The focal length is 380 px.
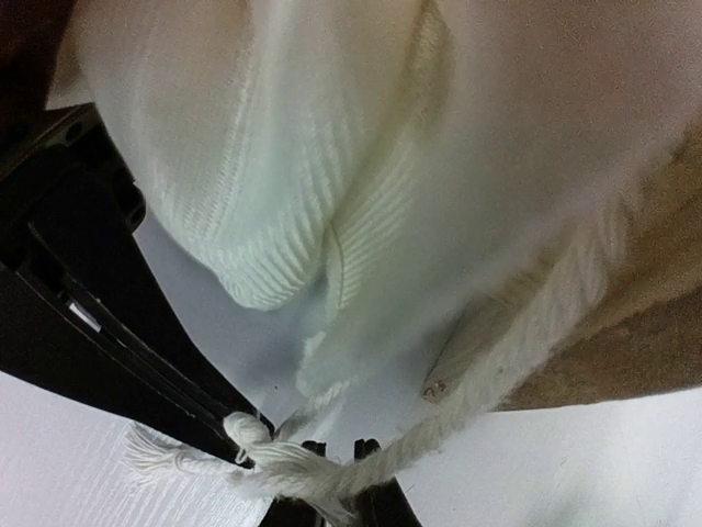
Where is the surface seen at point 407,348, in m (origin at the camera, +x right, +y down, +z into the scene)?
(0.024, 0.032, 0.140)

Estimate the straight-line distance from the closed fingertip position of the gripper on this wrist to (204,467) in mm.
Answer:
66

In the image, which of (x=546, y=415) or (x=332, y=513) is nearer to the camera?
(x=332, y=513)

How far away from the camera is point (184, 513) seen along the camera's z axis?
116mm

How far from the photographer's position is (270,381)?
0.137 meters

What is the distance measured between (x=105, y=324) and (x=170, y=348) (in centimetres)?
1.5

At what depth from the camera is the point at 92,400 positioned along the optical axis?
62 mm

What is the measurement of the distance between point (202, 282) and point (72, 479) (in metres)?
0.112

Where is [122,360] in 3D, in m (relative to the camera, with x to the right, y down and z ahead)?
(-0.046, 0.020, 0.067)

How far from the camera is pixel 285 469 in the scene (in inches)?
3.13

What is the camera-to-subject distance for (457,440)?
125 mm

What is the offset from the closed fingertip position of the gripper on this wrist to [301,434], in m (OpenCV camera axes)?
(-0.015, 0.009, 0.033)

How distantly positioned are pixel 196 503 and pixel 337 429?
2.51 inches

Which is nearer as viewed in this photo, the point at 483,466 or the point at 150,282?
the point at 150,282

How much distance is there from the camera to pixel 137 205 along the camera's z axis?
0.115 metres

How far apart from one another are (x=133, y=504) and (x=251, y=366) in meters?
0.081

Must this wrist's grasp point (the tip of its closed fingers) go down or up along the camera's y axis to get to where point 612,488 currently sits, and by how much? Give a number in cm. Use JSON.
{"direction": "down", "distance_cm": 4.2}

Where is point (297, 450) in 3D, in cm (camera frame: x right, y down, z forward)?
(-1.1, 4.5, 8.3)

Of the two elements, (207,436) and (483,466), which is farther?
(483,466)

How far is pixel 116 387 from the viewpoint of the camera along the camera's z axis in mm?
66

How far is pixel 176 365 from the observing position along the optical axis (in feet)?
0.243

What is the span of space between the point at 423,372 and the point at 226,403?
0.080 m

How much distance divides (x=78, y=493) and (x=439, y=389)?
6.40 inches

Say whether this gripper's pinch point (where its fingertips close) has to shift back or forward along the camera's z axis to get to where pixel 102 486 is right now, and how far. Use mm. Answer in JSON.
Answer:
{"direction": "forward", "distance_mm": 25}

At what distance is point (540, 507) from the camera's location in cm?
11.2
